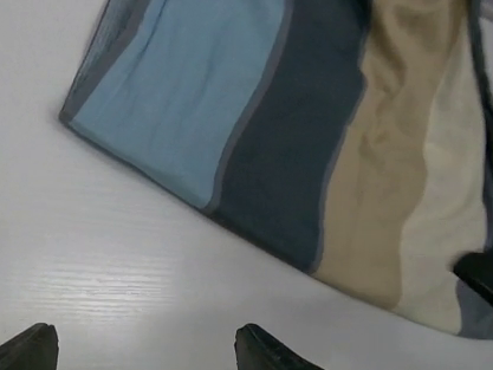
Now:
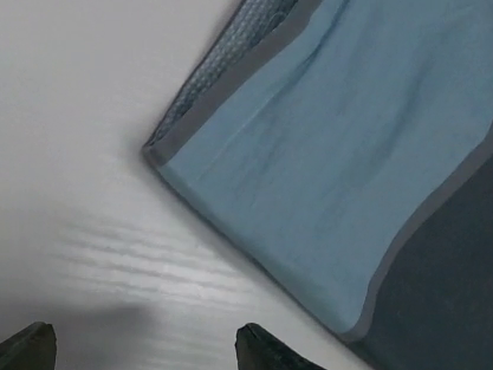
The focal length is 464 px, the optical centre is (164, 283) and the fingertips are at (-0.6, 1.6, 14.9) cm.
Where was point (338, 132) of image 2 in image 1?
[170, 89]
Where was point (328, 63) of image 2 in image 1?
[154, 52]
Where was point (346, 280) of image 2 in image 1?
[197, 174]
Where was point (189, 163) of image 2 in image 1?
[87, 116]
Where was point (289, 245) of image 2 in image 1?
[155, 156]
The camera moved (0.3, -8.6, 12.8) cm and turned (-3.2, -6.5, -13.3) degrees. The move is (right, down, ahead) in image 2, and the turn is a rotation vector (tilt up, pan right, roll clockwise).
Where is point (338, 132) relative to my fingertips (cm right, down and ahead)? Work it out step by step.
Same point in image 1: (170, 89)
Lens distortion: small
Corrected for the turn = (170, 89) rotated by (3.2, 6.5, 13.3) degrees = (273, 68)
Disparity in x = 273 - 338 = -65 px
Pixels from centre = 273 - 164 = 109 px
Depth = (focal length * move right - pixels from centre * move ahead) / disparity = (464 * 0.3 - 109 * 12.8) / (-65) = (139.2 - 1395.2) / (-65) = -1256 / (-65) = 19.3 cm
Right of the camera = (x - centre x) * depth / focal length = (338 - 164) * 19.3 / 464 = 7.2 cm
Down from the camera = (y - centre y) * depth / focal length = (132 - 283) * 19.3 / 464 = -6.3 cm
From the fingertips = (right, down, depth) - fingertips = (7.2, -6.3, 19.3) - (-0.6, 1.6, 14.9) = (7.8, -7.9, 4.4) cm
Between the fingers? no
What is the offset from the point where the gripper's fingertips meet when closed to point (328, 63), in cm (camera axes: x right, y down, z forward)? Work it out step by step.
Same point in image 1: (154, 52)
Lens distortion: small
Corrected for the turn = (154, 52) rotated by (3.2, 6.5, 13.3) degrees = (266, 27)
Disparity in x = 266 - 328 = -62 px
Pixels from centre = 266 - 164 = 102 px
Depth = (focal length * move right - pixels from centre * move ahead) / disparity = (464 * 0.3 - 102 * 12.8) / (-62) = (139.2 - 1305.6) / (-62) = -1166.4 / (-62) = 18.8 cm
Right of the camera ~ 6.8 cm
Down from the camera ~ -9.1 cm
From the fingertips = (right, down, depth) - fingertips = (6.8, -9.1, 18.8) - (-0.6, 1.6, 14.9) = (7.4, -10.7, 3.9) cm
Between the fingers? no
